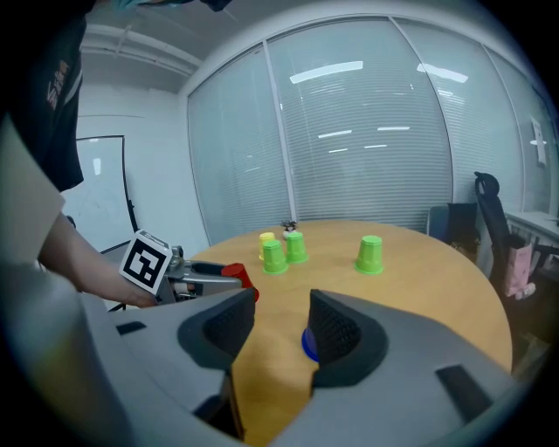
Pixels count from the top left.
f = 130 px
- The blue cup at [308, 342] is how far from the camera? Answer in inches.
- Around 5.5 inches.
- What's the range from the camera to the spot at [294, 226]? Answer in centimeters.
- It's roughly 55.1 centimeters from the lens.
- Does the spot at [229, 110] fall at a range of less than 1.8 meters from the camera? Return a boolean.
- True
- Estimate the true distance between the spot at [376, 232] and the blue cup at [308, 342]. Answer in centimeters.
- Straight line: 53.0 centimeters.
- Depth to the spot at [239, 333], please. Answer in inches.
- Around 3.2 inches.
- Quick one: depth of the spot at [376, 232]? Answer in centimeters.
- Around 49.7 centimeters.
